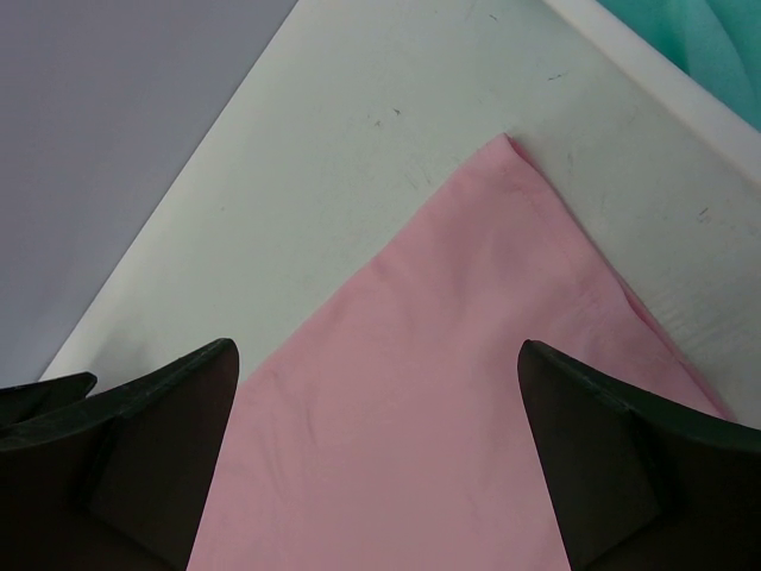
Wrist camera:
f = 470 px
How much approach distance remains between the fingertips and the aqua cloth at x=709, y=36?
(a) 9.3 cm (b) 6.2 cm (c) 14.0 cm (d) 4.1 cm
a
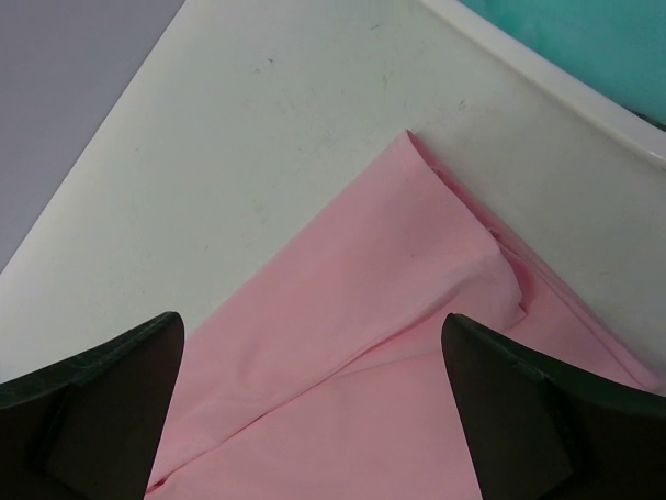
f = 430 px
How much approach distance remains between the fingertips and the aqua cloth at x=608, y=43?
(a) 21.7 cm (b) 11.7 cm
b
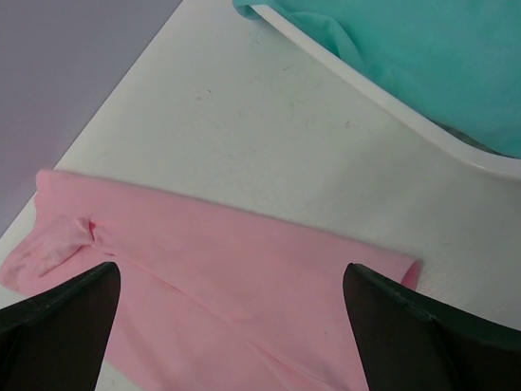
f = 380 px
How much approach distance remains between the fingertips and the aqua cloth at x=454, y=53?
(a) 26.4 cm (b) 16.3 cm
b
